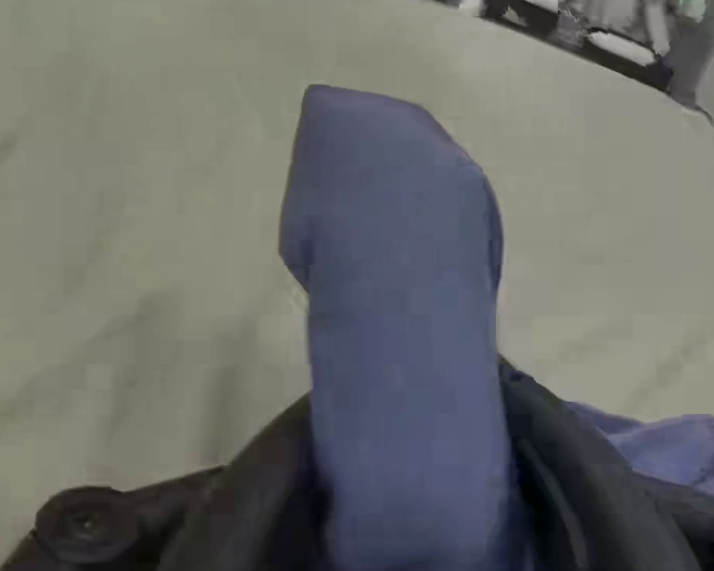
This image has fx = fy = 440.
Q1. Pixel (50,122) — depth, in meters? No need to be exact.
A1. 0.30 meters

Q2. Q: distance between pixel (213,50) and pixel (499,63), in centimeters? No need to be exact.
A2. 48 centimeters

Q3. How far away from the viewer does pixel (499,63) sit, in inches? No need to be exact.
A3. 26 inches

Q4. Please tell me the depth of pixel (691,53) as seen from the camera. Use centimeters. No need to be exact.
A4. 232 centimeters

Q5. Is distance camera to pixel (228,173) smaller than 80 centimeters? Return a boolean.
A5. true

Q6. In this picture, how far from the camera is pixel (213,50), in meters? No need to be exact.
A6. 0.45 meters

